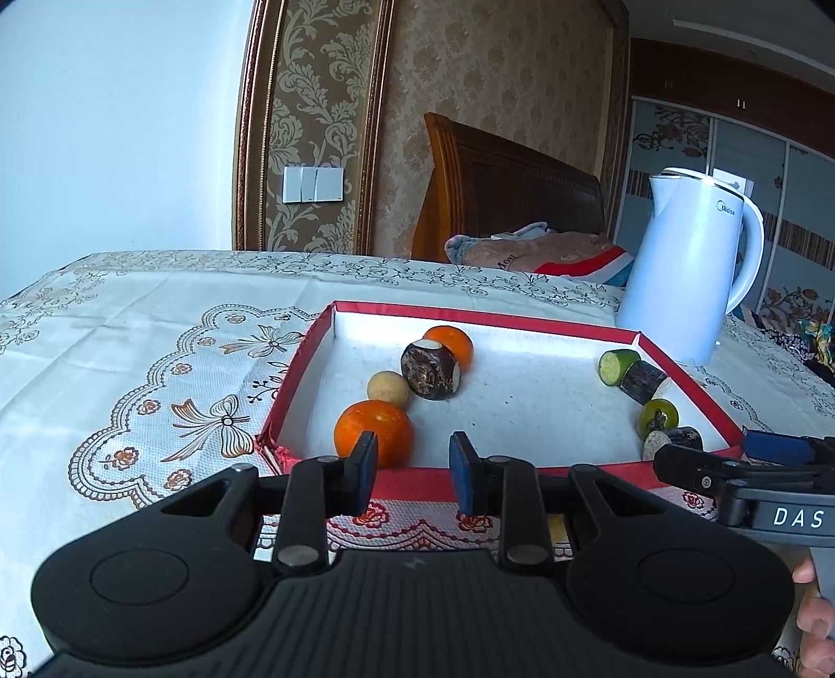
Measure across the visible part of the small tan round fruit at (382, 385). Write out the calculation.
True size: about 2.8 cm
Endpoints: (368, 381), (410, 393)
Apparent size = sqrt((410 - 368)^2 + (393 - 381)^2) = 44 px
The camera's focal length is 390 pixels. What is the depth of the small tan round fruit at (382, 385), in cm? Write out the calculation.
Distance = focal length * true size / apparent size = 390 * 2.8 / 44 = 24.8 cm
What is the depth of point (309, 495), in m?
0.080
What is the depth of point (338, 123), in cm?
87.0
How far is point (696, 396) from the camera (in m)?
0.270
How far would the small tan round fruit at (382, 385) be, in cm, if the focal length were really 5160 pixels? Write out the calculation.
Distance = focal length * true size / apparent size = 5160 * 2.8 / 44 = 328.4 cm
